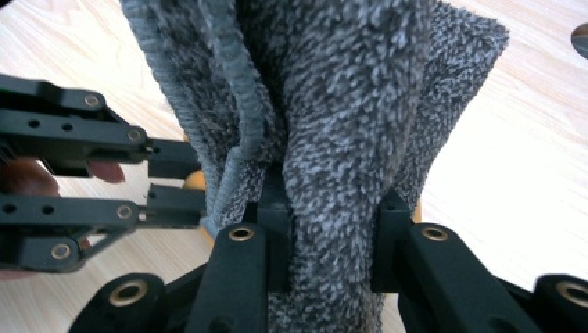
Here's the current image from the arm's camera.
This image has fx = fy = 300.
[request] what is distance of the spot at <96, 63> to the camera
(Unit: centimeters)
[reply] 31.2cm
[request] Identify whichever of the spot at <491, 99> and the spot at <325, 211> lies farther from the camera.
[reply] The spot at <491, 99>
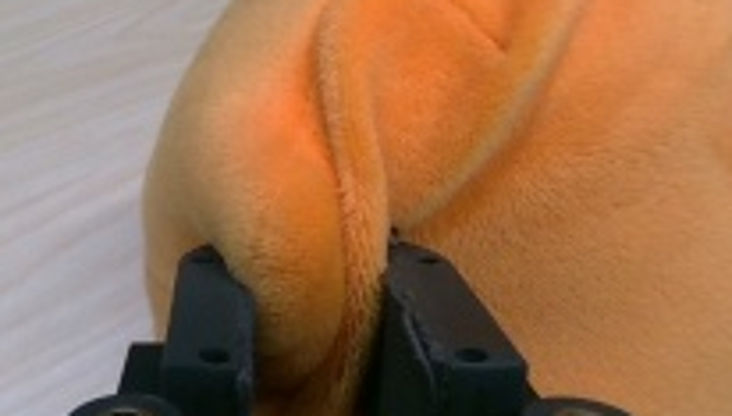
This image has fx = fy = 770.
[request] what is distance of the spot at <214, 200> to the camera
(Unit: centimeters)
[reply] 9.2cm
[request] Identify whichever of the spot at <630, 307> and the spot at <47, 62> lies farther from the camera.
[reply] The spot at <47, 62>
